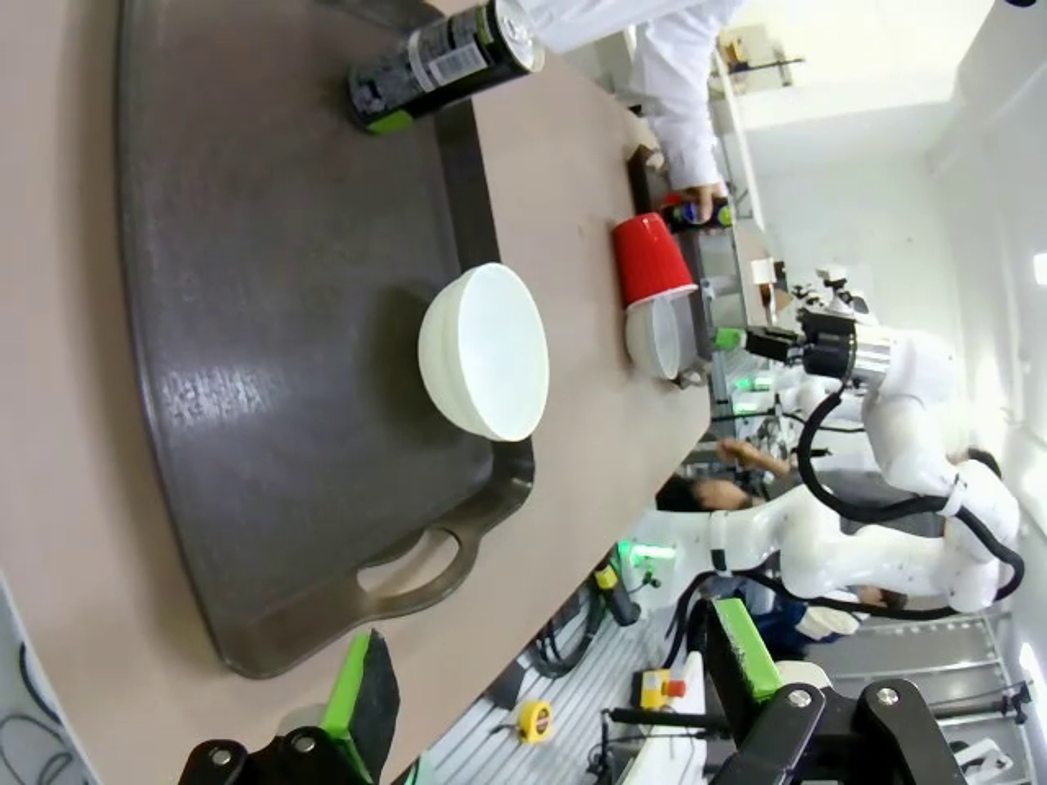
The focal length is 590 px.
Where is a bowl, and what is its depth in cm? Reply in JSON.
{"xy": [481, 339], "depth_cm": 34.7}
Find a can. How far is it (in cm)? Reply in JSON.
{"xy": [481, 48], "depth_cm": 28.5}
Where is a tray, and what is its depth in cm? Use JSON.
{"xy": [292, 237], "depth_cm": 28.7}
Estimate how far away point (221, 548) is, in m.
0.24
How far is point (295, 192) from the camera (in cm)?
29.0
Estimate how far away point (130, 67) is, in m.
0.19
